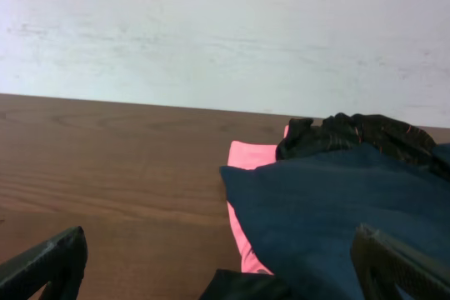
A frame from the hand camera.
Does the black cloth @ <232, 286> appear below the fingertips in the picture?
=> yes
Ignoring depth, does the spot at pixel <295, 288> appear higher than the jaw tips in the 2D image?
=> no
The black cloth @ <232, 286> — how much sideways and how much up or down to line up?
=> right: 1.4 centimeters / down: 14.5 centimeters
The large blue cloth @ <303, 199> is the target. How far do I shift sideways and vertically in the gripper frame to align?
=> right: 10.2 centimeters / down: 11.6 centimeters
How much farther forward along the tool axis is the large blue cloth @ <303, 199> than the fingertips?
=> around 19.5 centimeters
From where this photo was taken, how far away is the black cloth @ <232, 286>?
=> around 24.5 centimeters
